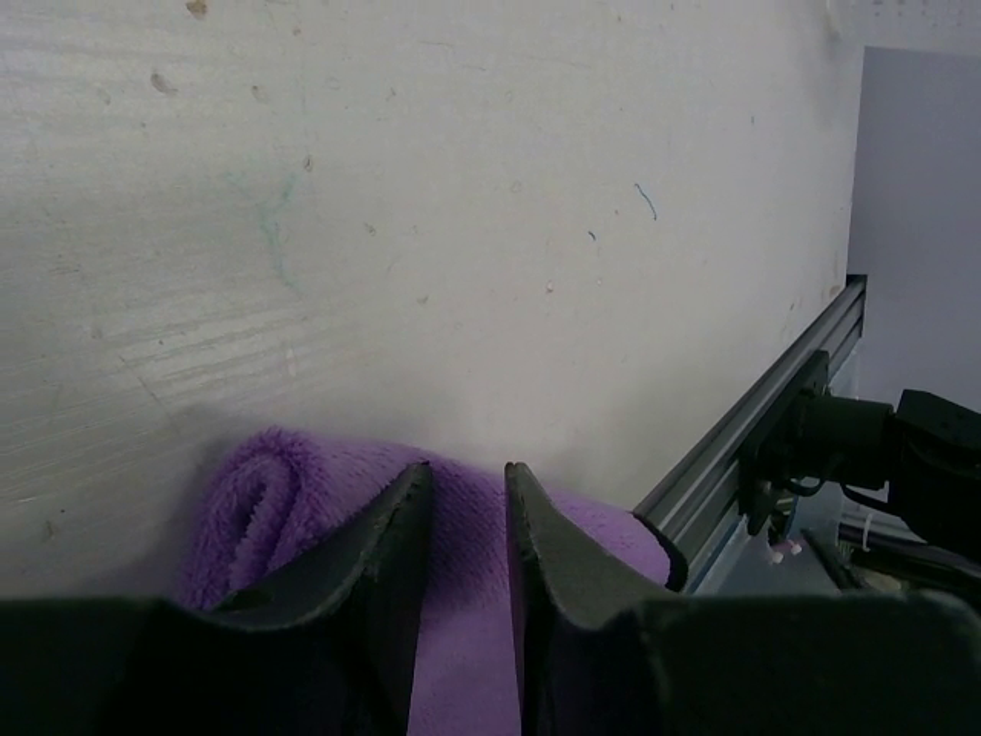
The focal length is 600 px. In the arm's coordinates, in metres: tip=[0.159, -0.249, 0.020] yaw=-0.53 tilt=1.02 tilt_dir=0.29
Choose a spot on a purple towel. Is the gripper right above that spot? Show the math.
Purple towel: at (292, 486)
Going straight down, the gripper lands at: (457, 468)
Gap right in the image ≈ -0.043 m
Gap up in the image ≈ 0.007 m (measured in the arm's xy plane; from this camera angle, the point appears below the landing spot)
Image right, in the arm's axes = (cos(yaw), sin(yaw)) = (cos(-0.53), sin(-0.53)) = (0.863, -0.506)
Image up, in the arm's axes = (-sin(yaw), cos(yaw)) = (0.506, 0.863)
Move = gap right × image right + gap up × image up = -0.043 × (0.863, -0.506) + 0.007 × (0.506, 0.863) = (-0.034, 0.028) m
Goal = tip + move = (0.159, -0.249) + (-0.034, 0.028) = (0.125, -0.221) m
Length of the move = √((-0.034)² + 0.028²) = 0.044 m
Lined up (within 0.02 m)? 0.044 ≥ 0.02, so no
